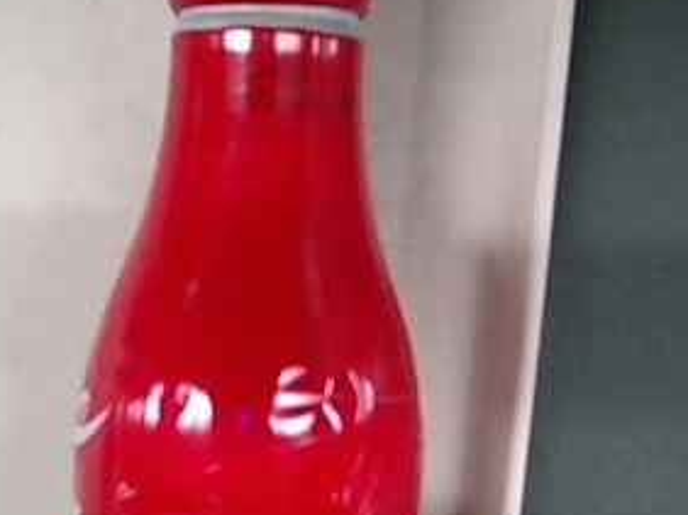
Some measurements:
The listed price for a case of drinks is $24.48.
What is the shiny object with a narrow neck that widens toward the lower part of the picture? A red bottle
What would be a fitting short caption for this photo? Red bottle on a pale surface
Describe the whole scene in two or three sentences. A glossy red bottle with a red cap and a silvery ring at its neck is set against a pale, beige surface. Bright reflections shine on its body, and part of some white lettering shows at its left edge. A dark grey-green area fills the right side of the slightly blurry picture.
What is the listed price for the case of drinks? The case of drinks is listed at $24.48.
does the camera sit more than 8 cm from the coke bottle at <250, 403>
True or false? true
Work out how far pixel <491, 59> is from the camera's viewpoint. 17.1 cm
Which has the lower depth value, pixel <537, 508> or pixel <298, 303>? pixel <298, 303>
